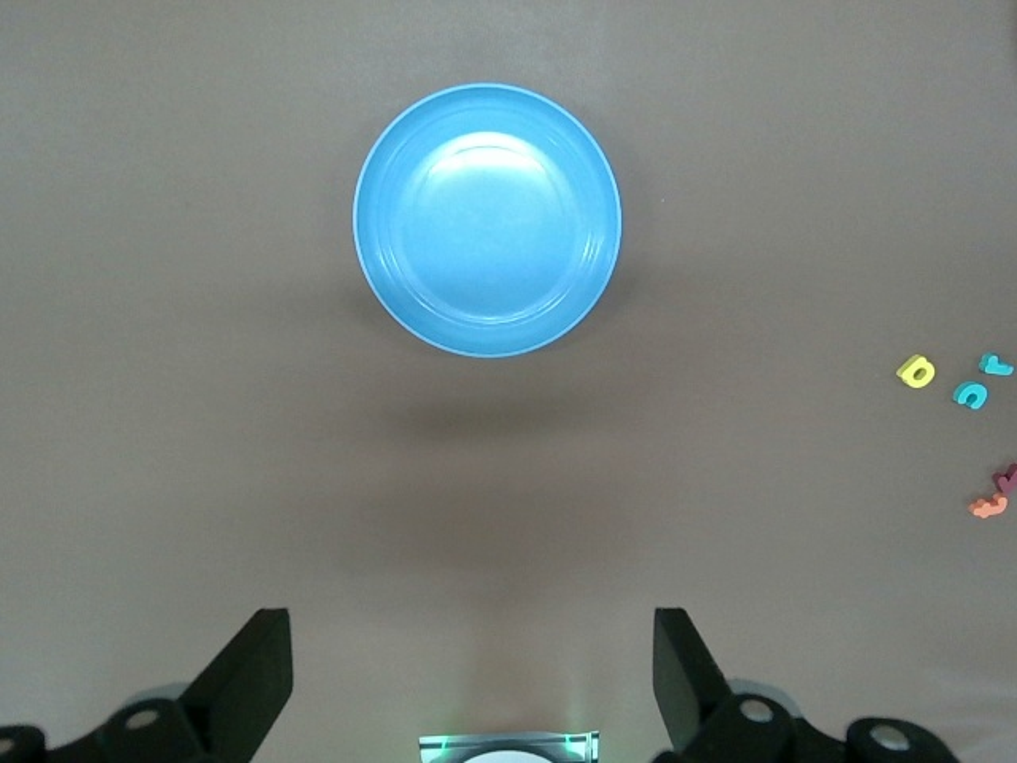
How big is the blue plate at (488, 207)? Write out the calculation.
Actual size ≈ 19.6 cm
Edges: (391, 124), (582, 315)
Size in pixels = √((582 - 391)² + (315 - 124)²) = 270 px
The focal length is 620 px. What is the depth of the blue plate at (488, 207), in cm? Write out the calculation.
Distance from the camera = focal length · actual size / size in pixels = 620 · 19.6 / 270 = 45.0 cm
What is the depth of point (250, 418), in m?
0.524
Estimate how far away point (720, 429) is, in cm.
54.0
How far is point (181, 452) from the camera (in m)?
0.533
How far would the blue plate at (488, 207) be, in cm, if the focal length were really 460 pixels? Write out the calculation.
Distance from the camera = focal length · actual size / size in pixels = 460 · 19.6 / 270 = 33.4 cm
